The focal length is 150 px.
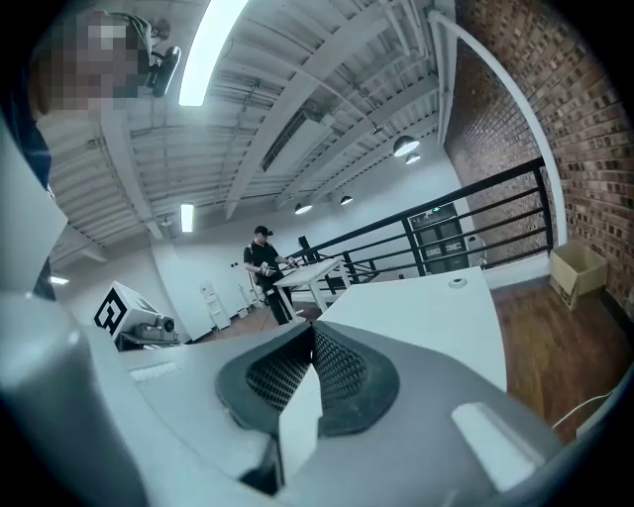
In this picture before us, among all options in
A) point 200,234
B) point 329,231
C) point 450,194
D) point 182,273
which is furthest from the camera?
point 329,231

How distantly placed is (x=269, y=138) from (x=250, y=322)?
357.3 cm

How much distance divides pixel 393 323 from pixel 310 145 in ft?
9.079

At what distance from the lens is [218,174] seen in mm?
2342

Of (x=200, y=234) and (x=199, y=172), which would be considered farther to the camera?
(x=200, y=234)

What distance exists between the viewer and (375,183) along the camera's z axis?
5119mm

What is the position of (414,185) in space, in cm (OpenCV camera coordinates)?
(337.2, -220.2, 439.9)

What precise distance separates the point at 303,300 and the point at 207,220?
10.788 feet

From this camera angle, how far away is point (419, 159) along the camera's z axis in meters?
4.029

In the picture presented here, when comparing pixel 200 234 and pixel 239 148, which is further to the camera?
pixel 200 234

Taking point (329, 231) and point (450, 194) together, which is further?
point (329, 231)

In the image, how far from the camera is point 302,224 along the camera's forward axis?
5.504 metres

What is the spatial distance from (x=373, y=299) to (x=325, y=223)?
505.9cm

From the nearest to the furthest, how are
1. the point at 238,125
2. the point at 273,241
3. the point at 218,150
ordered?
the point at 238,125, the point at 218,150, the point at 273,241

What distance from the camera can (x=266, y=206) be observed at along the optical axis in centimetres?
472.1

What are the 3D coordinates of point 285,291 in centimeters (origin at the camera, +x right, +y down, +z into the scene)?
(-43.9, 60.0, 206.3)

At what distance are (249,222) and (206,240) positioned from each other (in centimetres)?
132.6

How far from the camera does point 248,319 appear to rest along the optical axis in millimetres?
3243

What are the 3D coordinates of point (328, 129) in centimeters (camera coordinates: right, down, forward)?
(18.7, -192.1, 201.0)

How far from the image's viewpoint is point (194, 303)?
2.945 meters

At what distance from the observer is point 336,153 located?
2976 millimetres

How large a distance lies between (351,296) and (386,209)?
5619 millimetres

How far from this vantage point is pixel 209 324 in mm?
3057
